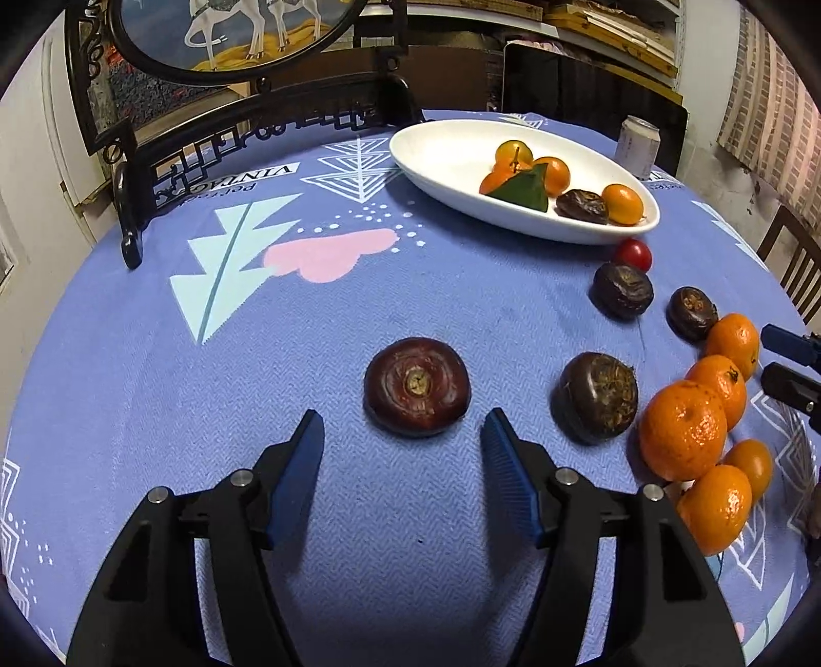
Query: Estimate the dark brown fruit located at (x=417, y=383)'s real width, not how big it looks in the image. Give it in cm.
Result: Around 4.0 cm across.
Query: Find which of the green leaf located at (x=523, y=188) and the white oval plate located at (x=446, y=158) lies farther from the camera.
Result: The white oval plate.
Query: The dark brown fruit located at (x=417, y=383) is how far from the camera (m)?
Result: That's 0.115 m.
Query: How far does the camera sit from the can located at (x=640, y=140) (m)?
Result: Estimated at 0.287 m.
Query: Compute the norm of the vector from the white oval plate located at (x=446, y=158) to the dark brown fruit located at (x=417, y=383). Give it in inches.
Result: 10.1 in or so.
